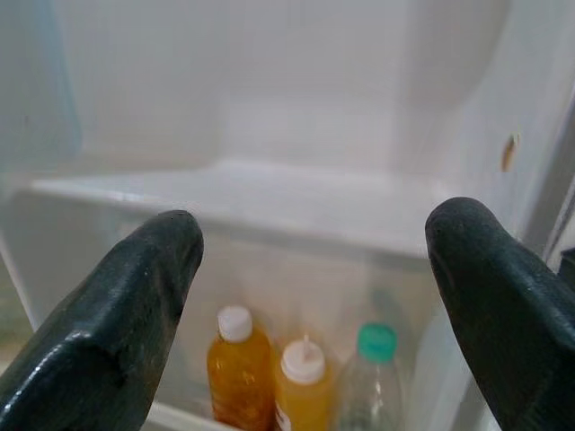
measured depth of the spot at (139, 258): 7cm
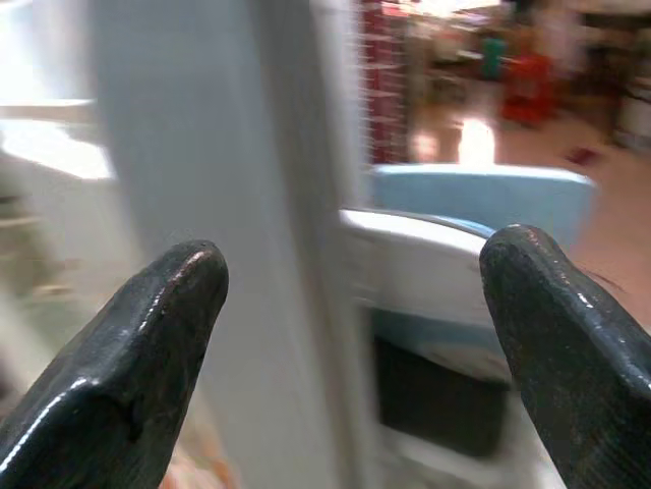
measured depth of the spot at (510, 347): 9cm
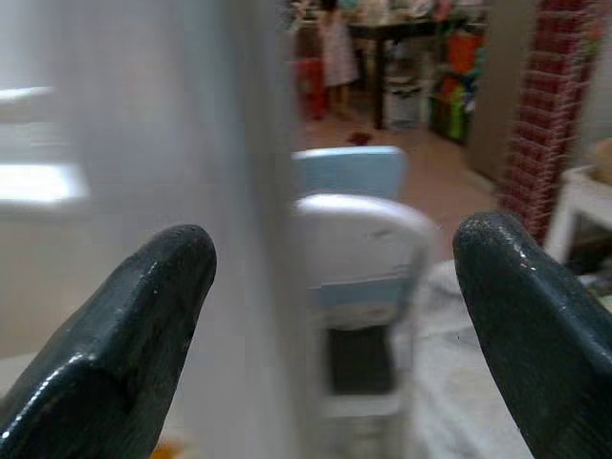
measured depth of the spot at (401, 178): 85cm
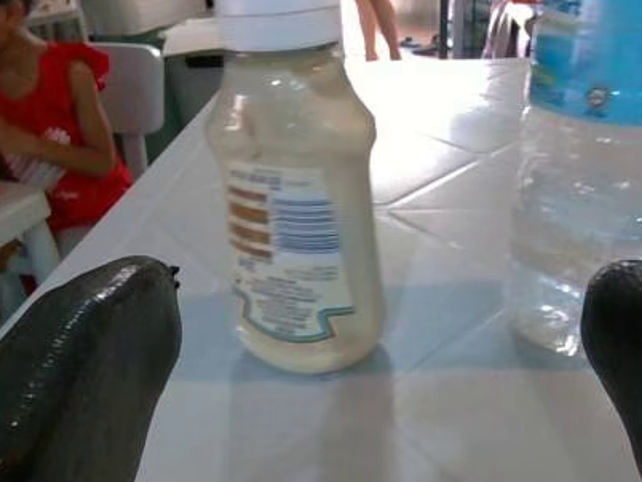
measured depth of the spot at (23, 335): 7cm
